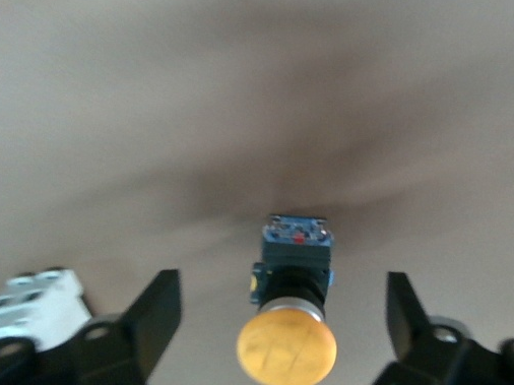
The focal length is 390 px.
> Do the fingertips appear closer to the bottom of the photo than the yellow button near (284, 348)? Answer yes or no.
no
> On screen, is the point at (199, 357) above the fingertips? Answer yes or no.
no
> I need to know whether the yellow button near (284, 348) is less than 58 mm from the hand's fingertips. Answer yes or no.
yes
